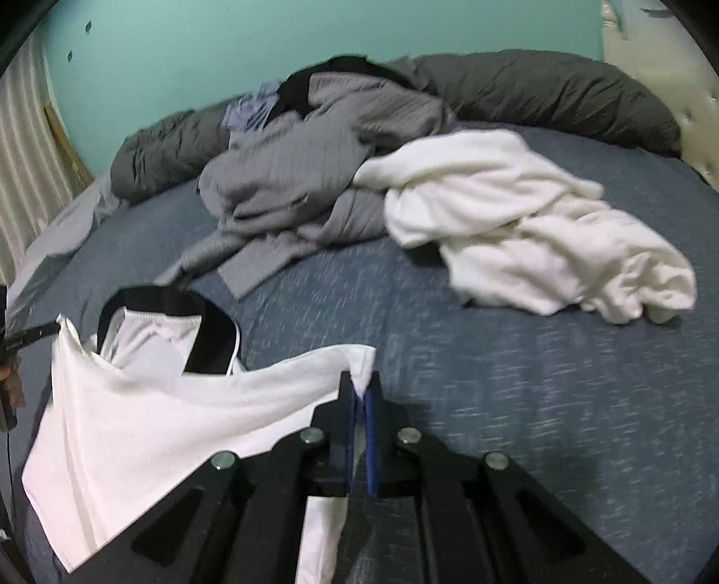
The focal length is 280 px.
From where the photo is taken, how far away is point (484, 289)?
0.191 metres

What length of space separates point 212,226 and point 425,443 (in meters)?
0.440

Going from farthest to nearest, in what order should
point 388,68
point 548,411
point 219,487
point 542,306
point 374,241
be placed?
point 388,68 → point 374,241 → point 542,306 → point 548,411 → point 219,487

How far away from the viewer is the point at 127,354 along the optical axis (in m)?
0.233

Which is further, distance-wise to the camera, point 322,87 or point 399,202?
point 322,87

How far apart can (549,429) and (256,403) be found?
0.175 meters

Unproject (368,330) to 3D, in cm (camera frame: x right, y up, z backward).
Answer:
(0.7, -2.9, -20.9)

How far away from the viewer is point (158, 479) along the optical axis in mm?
120

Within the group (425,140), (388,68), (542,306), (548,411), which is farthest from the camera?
(388,68)

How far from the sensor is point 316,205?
28.3 centimetres

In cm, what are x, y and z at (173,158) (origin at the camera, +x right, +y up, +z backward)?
(-51.9, 38.5, -60.7)

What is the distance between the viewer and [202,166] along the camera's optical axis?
62.2 cm

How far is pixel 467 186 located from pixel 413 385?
0.507 ft

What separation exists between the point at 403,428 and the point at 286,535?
50 millimetres

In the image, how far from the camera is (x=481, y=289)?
0.191 metres

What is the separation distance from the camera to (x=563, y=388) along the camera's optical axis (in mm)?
142

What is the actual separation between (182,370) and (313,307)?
0.130 metres

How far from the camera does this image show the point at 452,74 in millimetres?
433

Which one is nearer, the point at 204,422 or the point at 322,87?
the point at 204,422

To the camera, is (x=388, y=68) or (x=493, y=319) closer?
(x=493, y=319)

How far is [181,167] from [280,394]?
779mm

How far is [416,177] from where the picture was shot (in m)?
0.233

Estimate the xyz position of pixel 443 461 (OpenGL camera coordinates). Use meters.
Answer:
(0.023, -0.045, -0.064)
